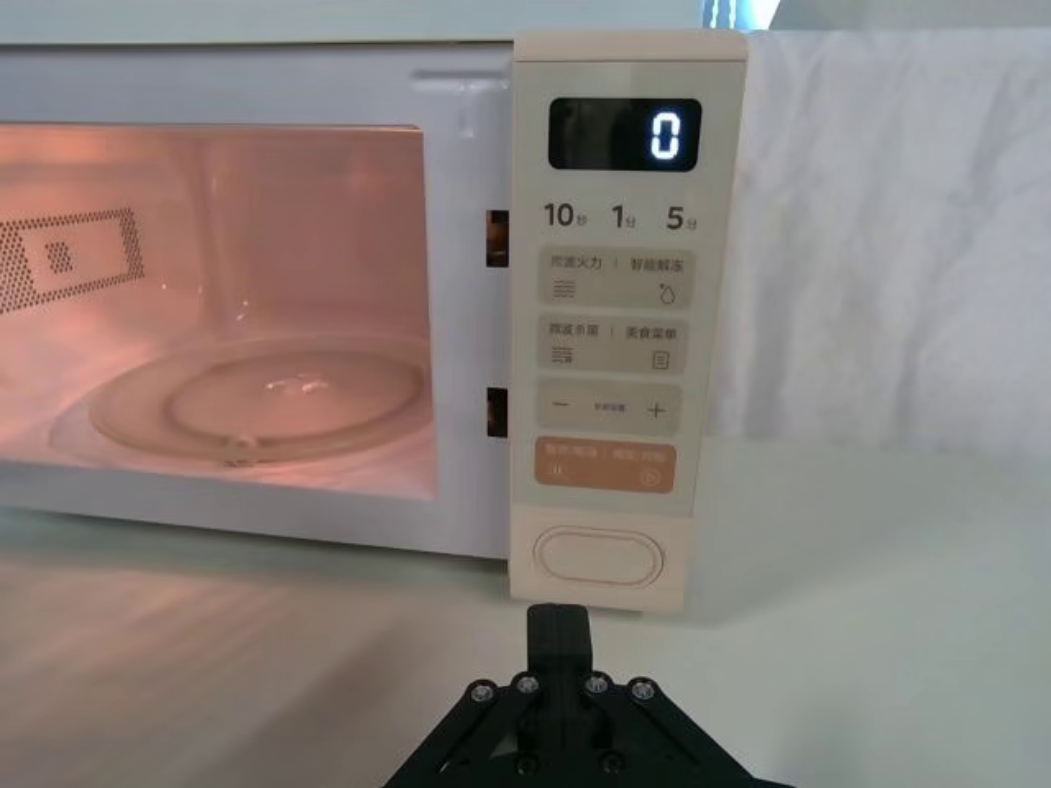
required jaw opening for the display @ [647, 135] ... 0.9 inches.
